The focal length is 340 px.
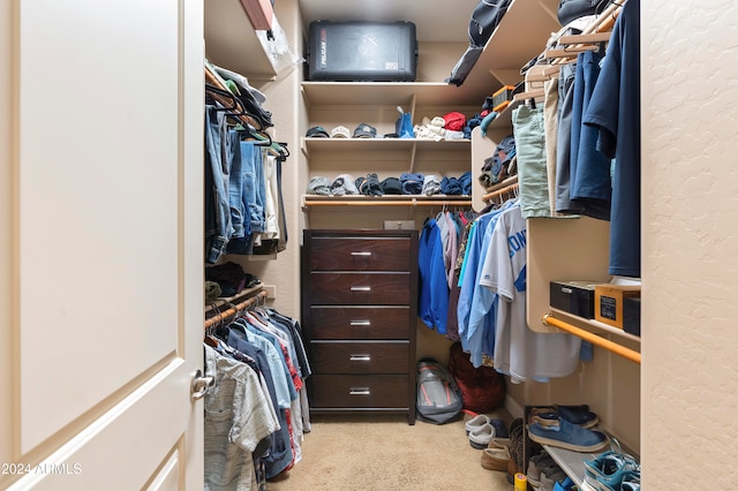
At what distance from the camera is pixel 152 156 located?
589mm

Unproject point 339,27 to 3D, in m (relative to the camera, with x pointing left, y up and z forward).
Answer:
(0.20, 1.50, 2.30)

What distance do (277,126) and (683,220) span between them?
208 centimetres

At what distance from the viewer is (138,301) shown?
548 mm

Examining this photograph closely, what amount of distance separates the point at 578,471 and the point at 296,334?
1.40m

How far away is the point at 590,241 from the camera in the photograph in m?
1.31

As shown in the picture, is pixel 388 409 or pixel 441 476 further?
pixel 388 409

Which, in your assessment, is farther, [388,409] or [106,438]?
[388,409]

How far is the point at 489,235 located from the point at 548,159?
1.86 feet

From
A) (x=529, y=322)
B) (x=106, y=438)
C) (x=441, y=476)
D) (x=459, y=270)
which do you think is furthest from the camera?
(x=459, y=270)

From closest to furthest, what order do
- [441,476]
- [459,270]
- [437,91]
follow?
[441,476] < [459,270] < [437,91]

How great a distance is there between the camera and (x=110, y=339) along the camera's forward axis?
47cm

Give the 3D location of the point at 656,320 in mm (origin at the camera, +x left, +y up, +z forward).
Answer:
(-542, -142, 632)

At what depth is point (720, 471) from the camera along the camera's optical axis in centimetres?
51

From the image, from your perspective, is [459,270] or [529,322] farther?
[459,270]

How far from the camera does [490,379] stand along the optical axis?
93.2 inches

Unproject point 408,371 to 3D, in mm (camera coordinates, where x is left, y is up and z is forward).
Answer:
(-256, -814, 2162)

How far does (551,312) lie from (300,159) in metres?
1.76

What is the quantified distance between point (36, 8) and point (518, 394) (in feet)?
8.68

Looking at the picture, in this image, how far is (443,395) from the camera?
2.28 metres

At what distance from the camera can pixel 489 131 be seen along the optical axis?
207 centimetres

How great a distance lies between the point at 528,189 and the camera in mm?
1278

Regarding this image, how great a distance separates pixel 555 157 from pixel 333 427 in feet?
6.45
